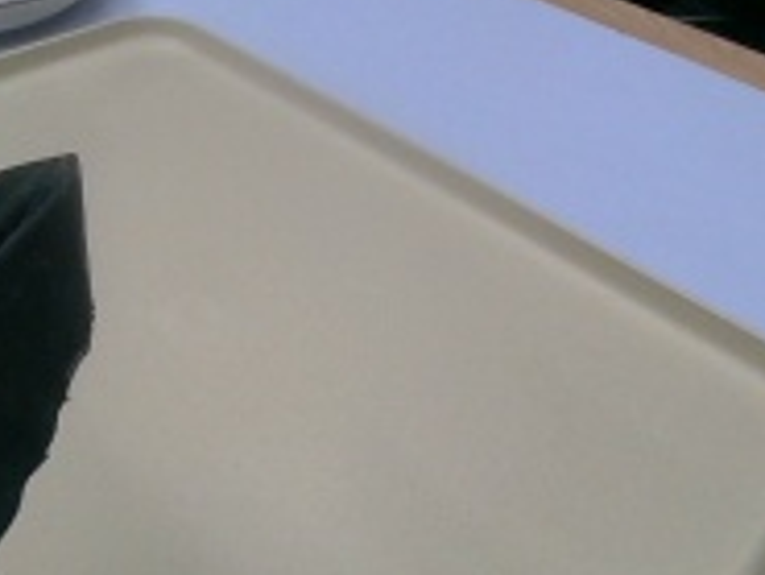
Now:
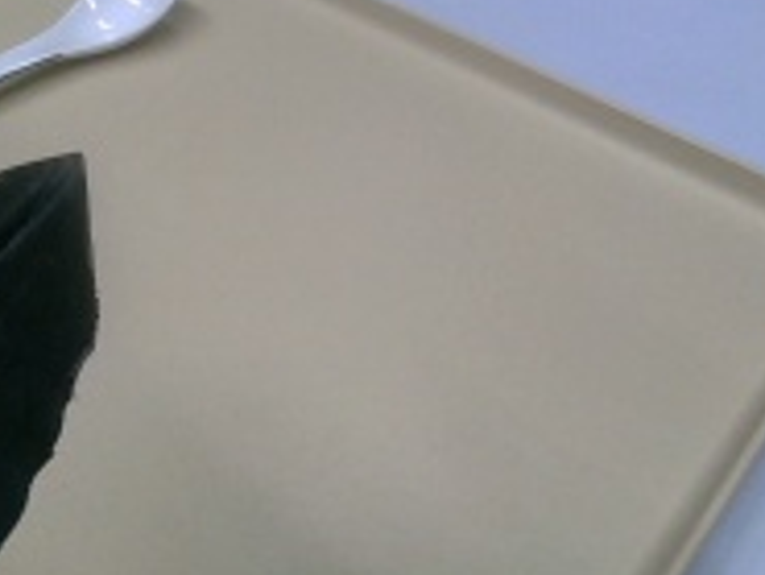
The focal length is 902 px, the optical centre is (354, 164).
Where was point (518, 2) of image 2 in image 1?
[516, 136]
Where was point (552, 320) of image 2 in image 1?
[545, 472]
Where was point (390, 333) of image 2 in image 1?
[384, 476]
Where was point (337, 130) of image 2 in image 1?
[336, 257]
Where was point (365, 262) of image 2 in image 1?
[362, 399]
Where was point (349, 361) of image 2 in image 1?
[342, 505]
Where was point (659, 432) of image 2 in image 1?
out of view
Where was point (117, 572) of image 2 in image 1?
out of view
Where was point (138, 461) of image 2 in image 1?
out of view
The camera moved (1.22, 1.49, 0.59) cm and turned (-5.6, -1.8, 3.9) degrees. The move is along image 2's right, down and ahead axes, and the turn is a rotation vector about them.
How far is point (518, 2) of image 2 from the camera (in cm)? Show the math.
Match in image 1: (516, 136)
Lens distortion: small
Without the rotation = (516, 136) rotated by (5.6, 1.8, -3.9) degrees = (542, 35)
Disparity in y = 35 - 2 = 33 px
Pixels from centre = 35 - 164 = -129 px
Depth = (focal length * move down - pixels from centre * move ahead) / disparity = (902 * 1.49 - (-129) * 0.59) / 33 = (1343.98 - (-76.11)) / 33 = 1420.09 / 33 = 43.0 cm
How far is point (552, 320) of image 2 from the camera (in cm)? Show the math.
Match in image 1: (545, 472)
Lens distortion: small
Without the rotation = (545, 472) rotated by (5.6, 1.8, -3.9) degrees = (586, 364)
Disparity in y = 364 - 320 = 44 px
Pixels from centre = 364 - 164 = 200 px
Depth = (focal length * move down - pixels from centre * move ahead) / disparity = (902 * 1.49 - 200 * 0.59) / 44 = (1343.98 - 118) / 44 = 1225.98 / 44 = 27.9 cm
